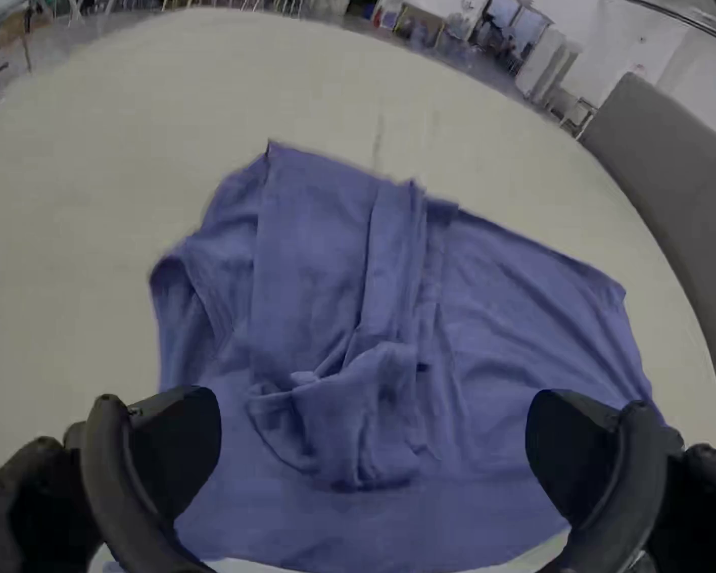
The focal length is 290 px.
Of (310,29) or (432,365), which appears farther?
(310,29)

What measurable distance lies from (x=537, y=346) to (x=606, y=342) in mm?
147

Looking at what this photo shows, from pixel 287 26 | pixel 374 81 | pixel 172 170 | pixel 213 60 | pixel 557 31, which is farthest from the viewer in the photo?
pixel 557 31

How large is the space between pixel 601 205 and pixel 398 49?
0.902 metres

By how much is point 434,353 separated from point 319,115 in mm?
339

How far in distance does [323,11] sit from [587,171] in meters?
6.544

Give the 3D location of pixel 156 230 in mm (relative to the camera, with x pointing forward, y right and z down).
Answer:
(194, -164, -41)

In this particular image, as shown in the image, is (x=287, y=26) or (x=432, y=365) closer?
(x=432, y=365)

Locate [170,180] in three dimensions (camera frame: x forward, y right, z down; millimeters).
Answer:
(222, -180, -95)

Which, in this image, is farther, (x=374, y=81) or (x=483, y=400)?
(x=374, y=81)

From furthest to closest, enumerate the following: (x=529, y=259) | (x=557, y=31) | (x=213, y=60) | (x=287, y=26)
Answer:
(x=557, y=31), (x=287, y=26), (x=213, y=60), (x=529, y=259)

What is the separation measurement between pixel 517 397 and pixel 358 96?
1.629 ft

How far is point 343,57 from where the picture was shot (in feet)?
1.811

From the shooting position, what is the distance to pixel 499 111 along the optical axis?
70.8 centimetres

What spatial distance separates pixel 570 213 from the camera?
44.6cm

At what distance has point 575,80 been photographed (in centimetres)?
463.1

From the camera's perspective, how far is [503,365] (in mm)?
214

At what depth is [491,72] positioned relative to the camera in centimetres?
499.3

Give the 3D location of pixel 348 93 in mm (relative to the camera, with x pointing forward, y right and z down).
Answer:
(420, -21, -331)

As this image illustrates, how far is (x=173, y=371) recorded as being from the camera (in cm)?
15.1

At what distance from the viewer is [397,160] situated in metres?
0.340

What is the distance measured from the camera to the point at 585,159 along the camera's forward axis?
2.741ft

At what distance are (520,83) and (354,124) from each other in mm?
7257
